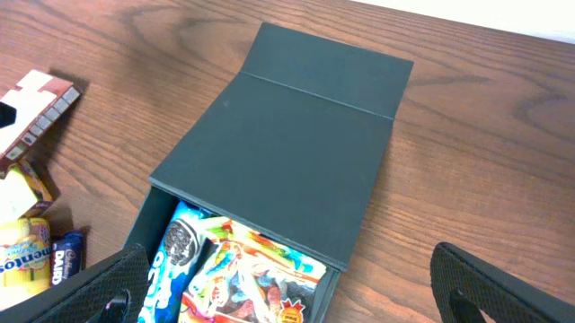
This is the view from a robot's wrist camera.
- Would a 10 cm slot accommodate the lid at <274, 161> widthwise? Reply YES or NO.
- NO.
